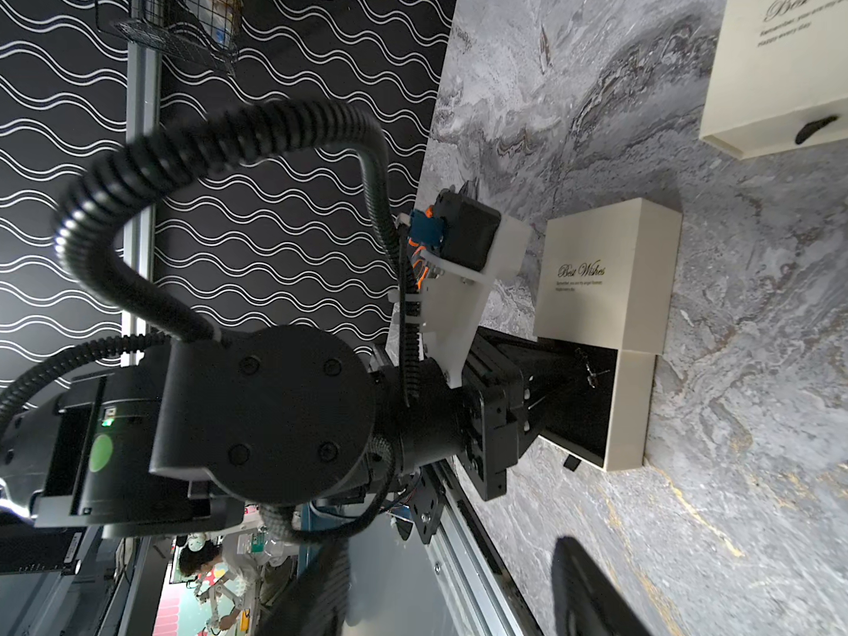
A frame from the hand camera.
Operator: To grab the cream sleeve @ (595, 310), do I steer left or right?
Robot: right
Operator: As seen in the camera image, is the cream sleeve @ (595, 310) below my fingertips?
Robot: no
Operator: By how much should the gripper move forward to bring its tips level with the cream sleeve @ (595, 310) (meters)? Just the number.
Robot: 0.157
